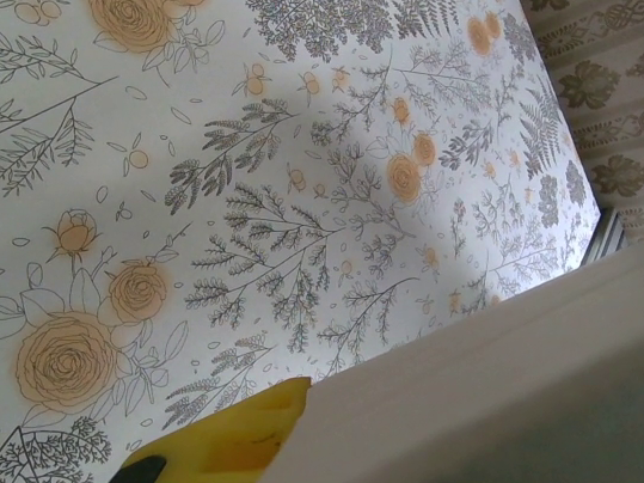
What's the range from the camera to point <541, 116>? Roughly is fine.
555 mm.
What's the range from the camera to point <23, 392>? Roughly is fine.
187 mm.
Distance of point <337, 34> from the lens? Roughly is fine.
334 mm.
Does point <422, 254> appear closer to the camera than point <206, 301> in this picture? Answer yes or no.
No.
